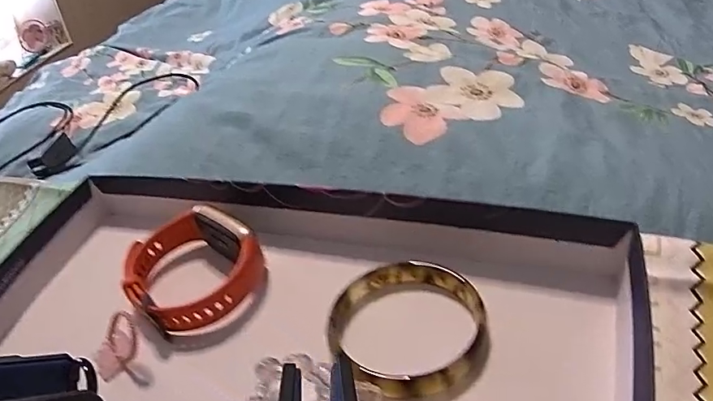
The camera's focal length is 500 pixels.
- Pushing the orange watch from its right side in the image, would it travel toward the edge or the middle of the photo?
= the edge
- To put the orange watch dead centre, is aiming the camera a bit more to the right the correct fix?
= no
